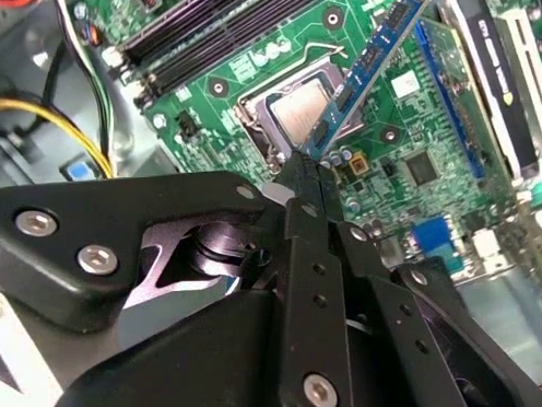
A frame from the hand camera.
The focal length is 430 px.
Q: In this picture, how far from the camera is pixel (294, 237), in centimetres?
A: Approx. 10.3 centimetres.
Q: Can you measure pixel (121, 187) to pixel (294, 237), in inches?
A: Approx. 1.6 inches.
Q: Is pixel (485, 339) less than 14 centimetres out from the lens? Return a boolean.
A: True
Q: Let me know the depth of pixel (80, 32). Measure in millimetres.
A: Approx. 243 millimetres.
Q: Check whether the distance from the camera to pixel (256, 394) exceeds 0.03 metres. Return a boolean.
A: True
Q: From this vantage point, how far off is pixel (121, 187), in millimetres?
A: Approx. 94 millimetres.
